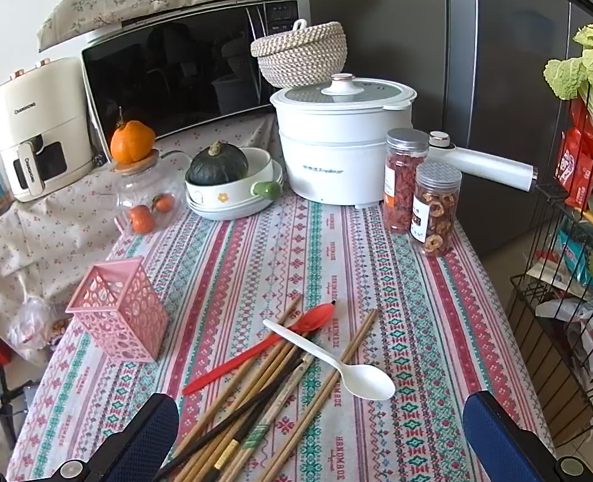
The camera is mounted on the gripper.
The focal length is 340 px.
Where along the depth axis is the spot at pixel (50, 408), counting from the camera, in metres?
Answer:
0.304 m
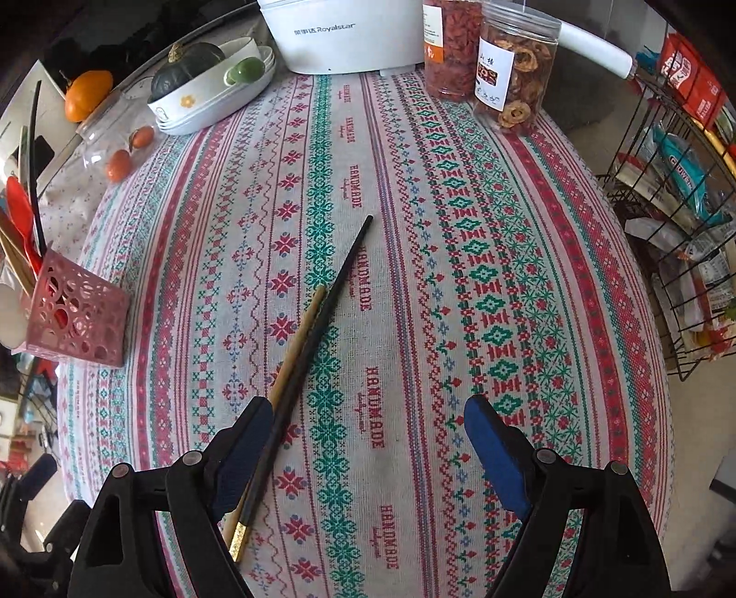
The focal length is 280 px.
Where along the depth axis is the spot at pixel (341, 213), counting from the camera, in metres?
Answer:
0.172 m
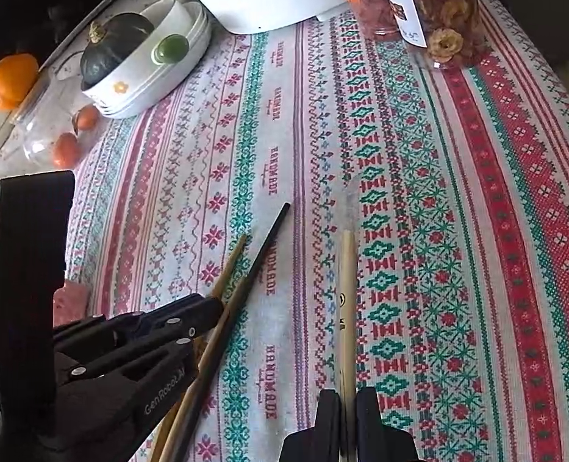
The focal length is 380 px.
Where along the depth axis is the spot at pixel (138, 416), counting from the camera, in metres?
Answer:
0.115 m
